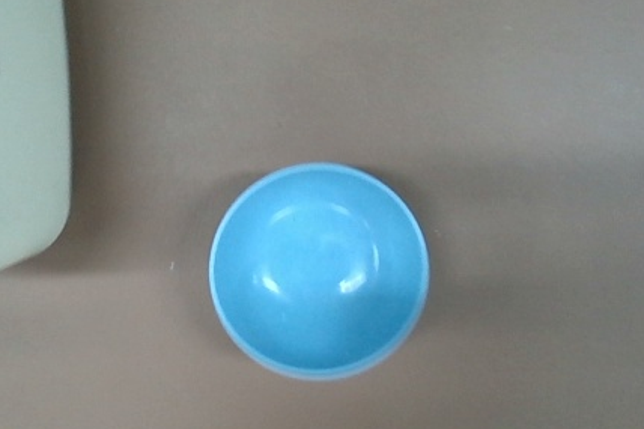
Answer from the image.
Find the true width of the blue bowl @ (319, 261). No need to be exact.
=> That'd be about 14 centimeters.
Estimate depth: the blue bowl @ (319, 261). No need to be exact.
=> Maybe 39 centimeters.
